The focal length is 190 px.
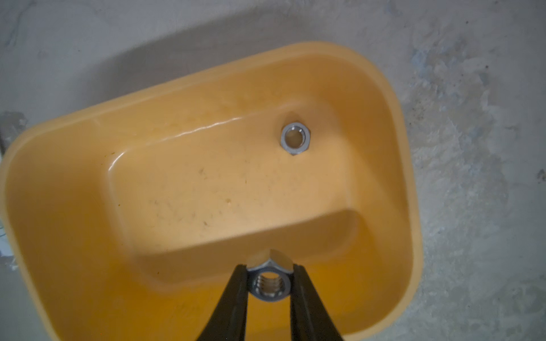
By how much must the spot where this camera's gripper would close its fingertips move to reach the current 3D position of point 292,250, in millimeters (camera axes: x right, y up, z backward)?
(21, -20, -83)

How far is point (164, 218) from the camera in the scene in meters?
0.182

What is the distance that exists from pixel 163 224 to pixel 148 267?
0.045 meters

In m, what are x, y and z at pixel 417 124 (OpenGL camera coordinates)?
(0.126, 0.035, -0.163)

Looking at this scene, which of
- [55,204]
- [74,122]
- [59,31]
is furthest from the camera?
[59,31]

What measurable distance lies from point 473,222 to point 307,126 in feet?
0.562

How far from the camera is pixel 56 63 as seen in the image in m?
0.173

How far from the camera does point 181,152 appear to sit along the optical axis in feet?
0.567

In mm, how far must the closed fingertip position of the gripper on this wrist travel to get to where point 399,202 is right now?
85

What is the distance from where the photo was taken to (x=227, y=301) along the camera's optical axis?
0.232 ft

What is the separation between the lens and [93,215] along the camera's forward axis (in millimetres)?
166

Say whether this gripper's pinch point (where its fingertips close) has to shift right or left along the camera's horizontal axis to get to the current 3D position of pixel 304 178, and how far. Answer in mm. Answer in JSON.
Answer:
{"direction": "right", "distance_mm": 31}

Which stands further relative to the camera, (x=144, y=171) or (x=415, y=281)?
(x=144, y=171)

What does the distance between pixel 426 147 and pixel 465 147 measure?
33 millimetres

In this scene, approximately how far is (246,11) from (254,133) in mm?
93

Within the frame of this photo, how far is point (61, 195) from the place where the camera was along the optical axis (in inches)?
5.58

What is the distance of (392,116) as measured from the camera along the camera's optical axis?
0.100 meters

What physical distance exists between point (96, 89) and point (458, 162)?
326mm

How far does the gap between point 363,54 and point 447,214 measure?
152 mm

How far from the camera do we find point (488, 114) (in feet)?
0.521

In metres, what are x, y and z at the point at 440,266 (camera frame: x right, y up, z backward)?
(0.160, -0.085, -0.179)

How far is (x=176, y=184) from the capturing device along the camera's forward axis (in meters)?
0.177

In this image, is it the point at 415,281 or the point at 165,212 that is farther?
the point at 165,212

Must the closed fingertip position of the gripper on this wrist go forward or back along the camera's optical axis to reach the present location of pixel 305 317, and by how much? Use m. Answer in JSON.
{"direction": "back", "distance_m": 0.029}

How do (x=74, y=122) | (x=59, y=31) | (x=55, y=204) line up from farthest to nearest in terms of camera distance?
(x=59, y=31)
(x=55, y=204)
(x=74, y=122)

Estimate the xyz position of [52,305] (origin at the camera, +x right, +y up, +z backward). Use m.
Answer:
(-0.151, -0.088, -0.132)

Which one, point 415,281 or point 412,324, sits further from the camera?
point 412,324
